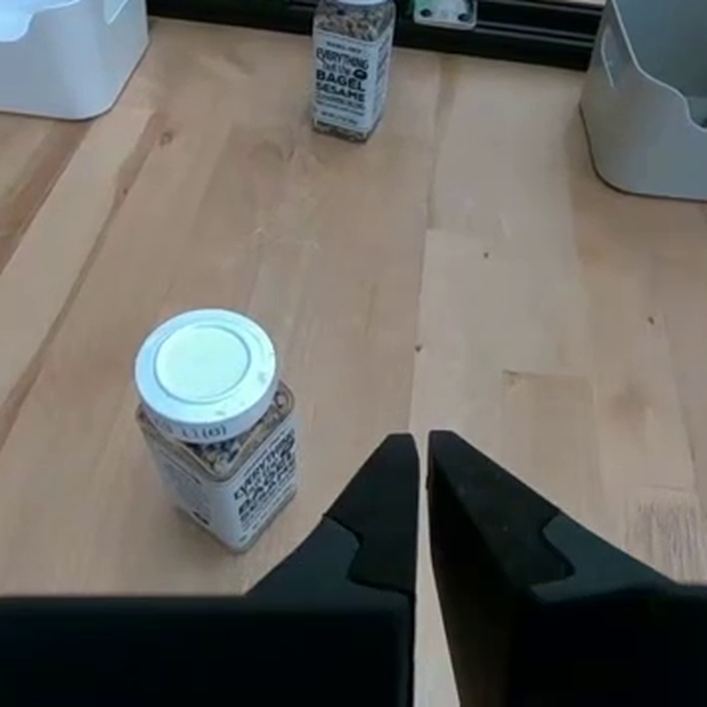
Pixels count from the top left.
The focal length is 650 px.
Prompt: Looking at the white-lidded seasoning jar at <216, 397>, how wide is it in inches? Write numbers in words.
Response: Two inches

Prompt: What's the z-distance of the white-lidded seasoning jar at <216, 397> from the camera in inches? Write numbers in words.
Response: Eight inches

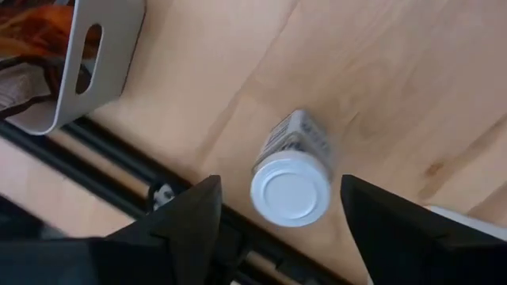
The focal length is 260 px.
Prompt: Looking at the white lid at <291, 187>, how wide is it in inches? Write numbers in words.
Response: Two inches

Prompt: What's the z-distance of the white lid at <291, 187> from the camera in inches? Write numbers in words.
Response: Six inches

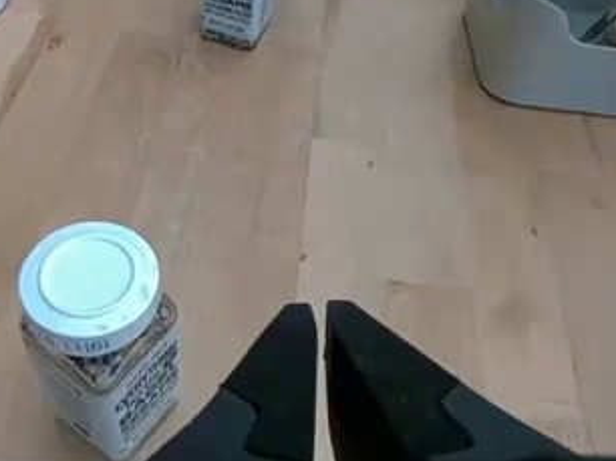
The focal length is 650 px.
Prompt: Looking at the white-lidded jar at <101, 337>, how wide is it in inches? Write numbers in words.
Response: Two inches

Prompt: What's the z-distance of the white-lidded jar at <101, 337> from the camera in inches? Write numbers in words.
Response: Eight inches

